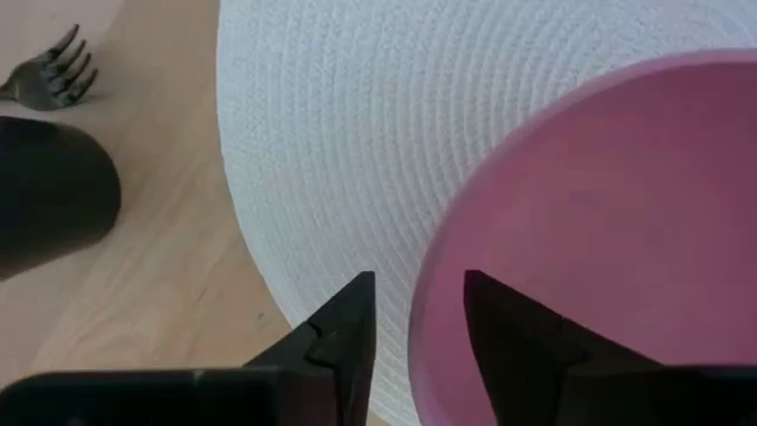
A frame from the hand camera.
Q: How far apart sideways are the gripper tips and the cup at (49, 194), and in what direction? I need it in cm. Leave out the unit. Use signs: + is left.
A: 13.0
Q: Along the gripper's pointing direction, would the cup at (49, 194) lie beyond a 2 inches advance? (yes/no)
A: no
